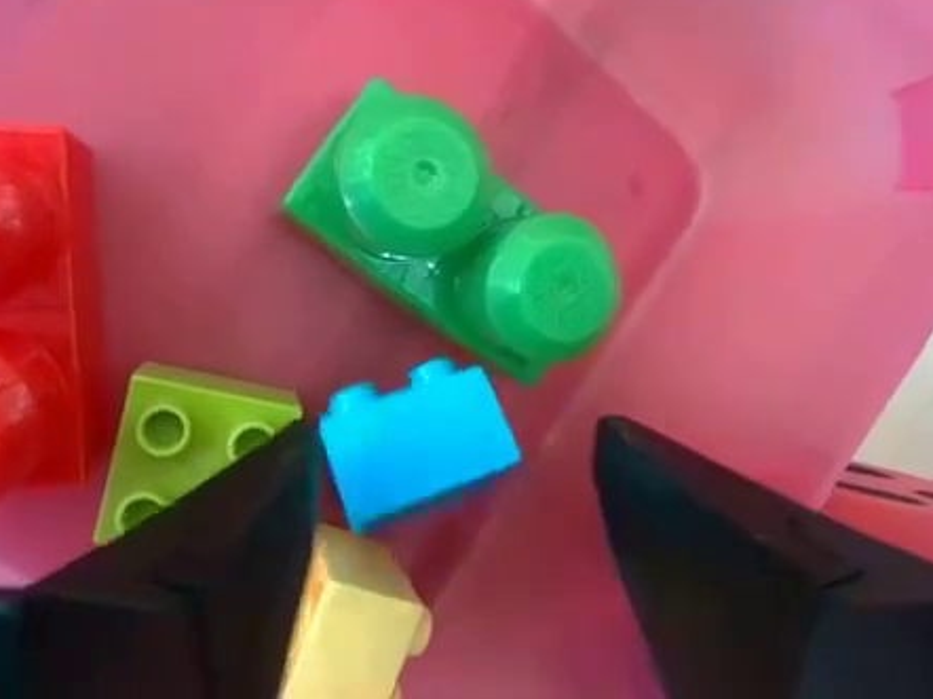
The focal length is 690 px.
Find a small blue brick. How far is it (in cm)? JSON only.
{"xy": [421, 442], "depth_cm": 12.6}
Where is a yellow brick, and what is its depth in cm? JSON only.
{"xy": [351, 615], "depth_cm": 12.2}
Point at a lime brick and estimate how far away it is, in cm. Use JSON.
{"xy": [195, 446], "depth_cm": 12.3}
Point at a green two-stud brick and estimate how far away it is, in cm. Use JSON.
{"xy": [457, 235], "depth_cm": 11.6}
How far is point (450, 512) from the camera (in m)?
0.16
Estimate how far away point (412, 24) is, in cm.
15.0
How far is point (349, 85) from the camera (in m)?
0.15
